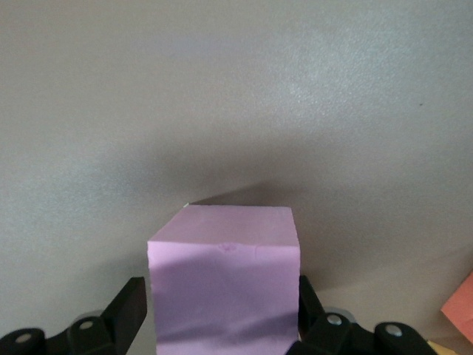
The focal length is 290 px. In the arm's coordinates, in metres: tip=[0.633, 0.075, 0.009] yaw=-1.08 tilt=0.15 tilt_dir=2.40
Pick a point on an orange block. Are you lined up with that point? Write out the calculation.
Orange block: at (457, 308)
Where the gripper would land: (219, 282)
Error right in the image ≈ 0.132 m
Error up in the image ≈ -0.012 m
Image right, in the arm's axes = (cos(yaw), sin(yaw)) = (cos(-1.08), sin(-1.08)) = (0.471, -0.882)
Image up, in the arm's axes = (-sin(yaw), cos(yaw)) = (0.882, 0.471)
Move = error right · image right + error up · image up = 0.132 · (0.471, -0.882) + (-0.012) · (0.882, 0.471) = (0.052, -0.122) m
New position = tip + move = (0.633, 0.075) + (0.052, -0.122) = (0.685, -0.047) m
Distance to move = √(0.052² + (-0.122)²) = 0.133 m
Lined up (within 0.02 m)? 0.133 ≥ 0.02, so no
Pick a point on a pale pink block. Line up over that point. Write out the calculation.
Pale pink block: at (225, 262)
Where the gripper would land: (219, 282)
Error right in the image ≈ 0.012 m
Error up in the image ≈ 0.035 m
Image right, in the arm's axes = (cos(yaw), sin(yaw)) = (cos(-1.08), sin(-1.08)) = (0.471, -0.882)
Image up, in the arm's axes = (-sin(yaw), cos(yaw)) = (0.882, 0.471)
Move = error right · image right + error up · image up = 0.012 · (0.471, -0.882) + 0.035 · (0.882, 0.471) = (0.037, 0.006) m
New position = tip + move = (0.633, 0.075) + (0.037, 0.006) = (0.670, 0.081) m
Distance to move = √(0.037² + 0.006²) = 0.037 m
Lined up to begin with (within 0.02 m)? 0.037 ≥ 0.02, so no
